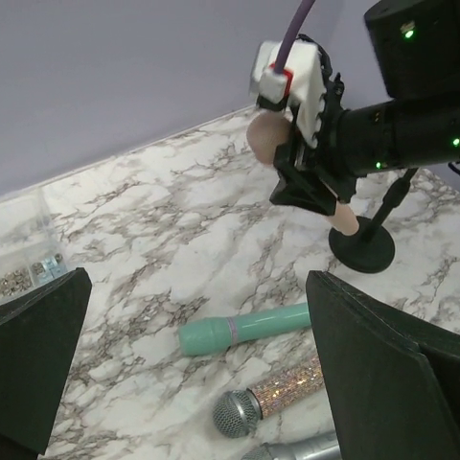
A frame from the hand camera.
How far am I from the pink microphone located at x=267, y=136, measured at the fingertips?
21.7 cm

